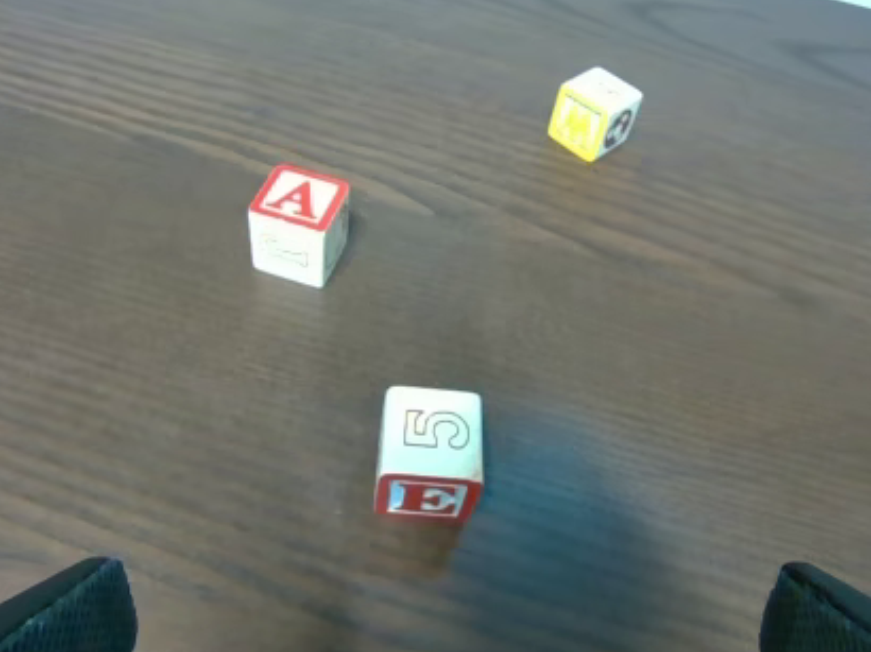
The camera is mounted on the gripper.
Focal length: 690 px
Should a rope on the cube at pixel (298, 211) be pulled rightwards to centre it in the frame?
yes

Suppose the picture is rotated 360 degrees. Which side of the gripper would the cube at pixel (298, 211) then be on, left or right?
left

